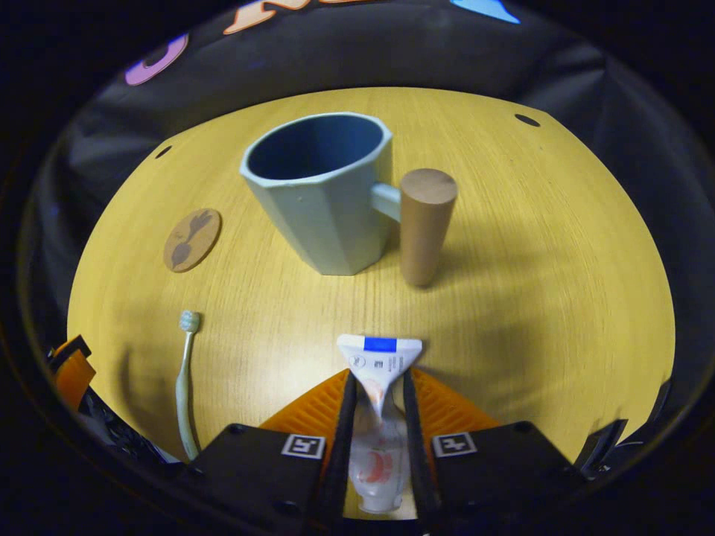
Need depth of the spot at pixel (324, 401) from the camera. (in m)
=> 0.10 meters
the spot at pixel (202, 262) or the spot at pixel (464, 104) nearer to camera
=> The spot at pixel (202, 262)
What's the range from the camera to the spot at pixel (485, 336)? (in m)
=> 0.13 meters
Find the depth of the spot at pixel (237, 284). (in m)
=> 0.17 meters
What's the 3D distance the spot at pixel (464, 104) to the spot at pixel (471, 330)? (in m)
=> 0.40 meters
Check whether the distance from the camera to the spot at pixel (238, 384) is below 0.3 meters.
=> Yes
Say the depth of the spot at pixel (471, 330). (in m)
=> 0.14 meters
